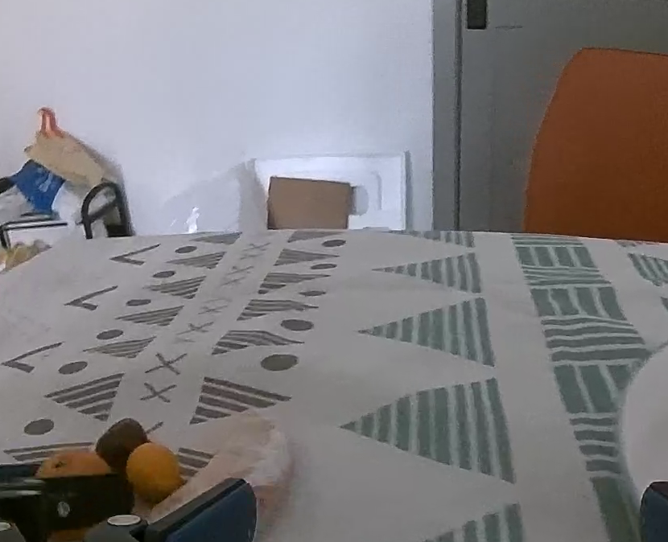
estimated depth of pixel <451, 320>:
34.2 cm.
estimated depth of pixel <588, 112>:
62.6 cm.
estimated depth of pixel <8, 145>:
195.4 cm.
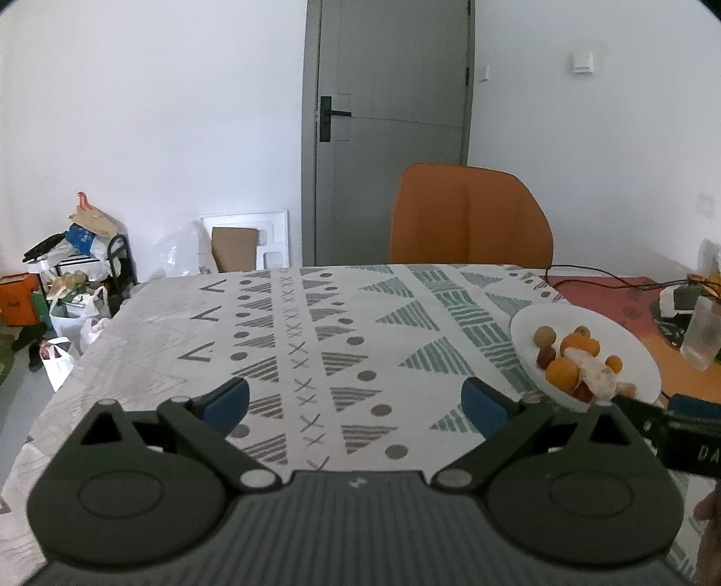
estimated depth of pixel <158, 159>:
139.2 cm.
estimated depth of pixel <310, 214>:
168.4 cm.
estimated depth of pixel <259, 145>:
147.7 cm.
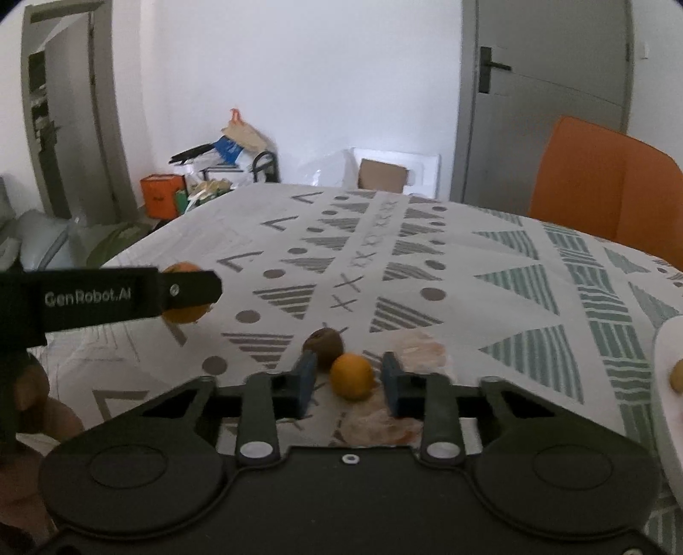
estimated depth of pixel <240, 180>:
167.3 cm.
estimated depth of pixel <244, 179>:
165.8 cm.
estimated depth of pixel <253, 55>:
143.2 cm.
